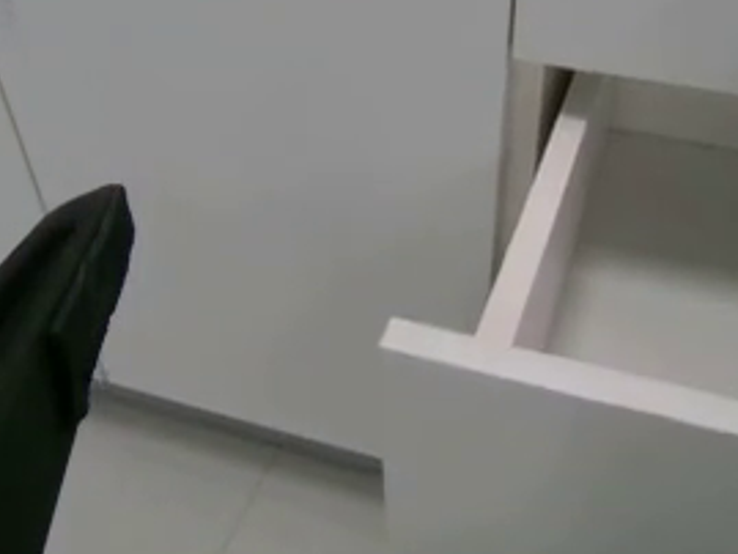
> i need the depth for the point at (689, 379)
550 millimetres
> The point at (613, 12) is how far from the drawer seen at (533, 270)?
148 millimetres
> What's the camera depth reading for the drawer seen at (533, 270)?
439 millimetres
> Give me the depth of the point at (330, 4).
519 millimetres
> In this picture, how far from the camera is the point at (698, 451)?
330 millimetres
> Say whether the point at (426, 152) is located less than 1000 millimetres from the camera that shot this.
yes
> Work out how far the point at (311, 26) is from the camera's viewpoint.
532 millimetres
